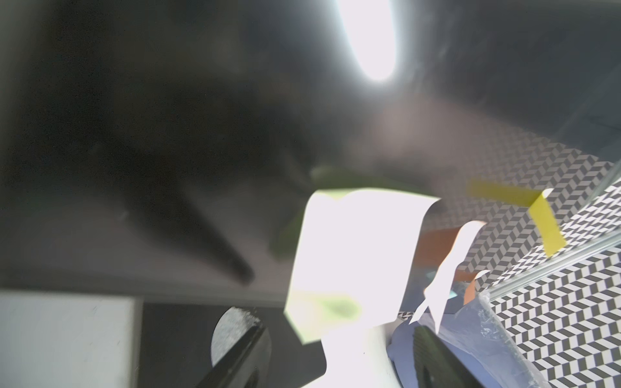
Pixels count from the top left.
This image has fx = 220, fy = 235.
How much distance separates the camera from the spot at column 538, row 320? About 71.6 centimetres
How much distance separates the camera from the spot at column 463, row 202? About 13.6 centimetres
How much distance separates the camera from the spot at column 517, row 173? About 14.5 centimetres
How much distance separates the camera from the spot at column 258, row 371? About 8.2 centimetres
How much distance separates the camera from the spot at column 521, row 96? About 9.2 centimetres
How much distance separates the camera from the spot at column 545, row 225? About 18.4 centimetres
